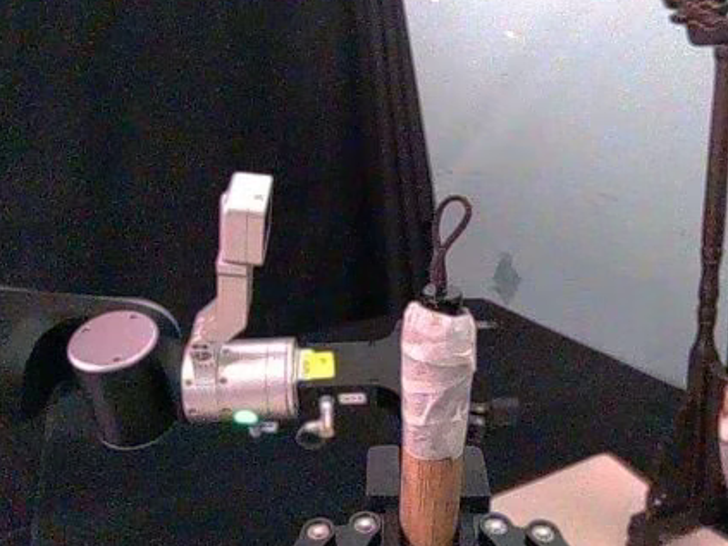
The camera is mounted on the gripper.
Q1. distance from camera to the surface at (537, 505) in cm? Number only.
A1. 52.2

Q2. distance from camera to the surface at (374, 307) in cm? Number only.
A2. 116.4

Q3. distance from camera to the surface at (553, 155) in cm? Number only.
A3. 79.2

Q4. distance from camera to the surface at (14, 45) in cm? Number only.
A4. 86.1

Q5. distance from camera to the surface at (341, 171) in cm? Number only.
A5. 109.3

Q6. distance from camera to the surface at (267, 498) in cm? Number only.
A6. 56.9

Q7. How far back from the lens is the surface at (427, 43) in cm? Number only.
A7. 101.1

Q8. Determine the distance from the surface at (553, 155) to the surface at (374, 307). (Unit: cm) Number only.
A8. 46.8

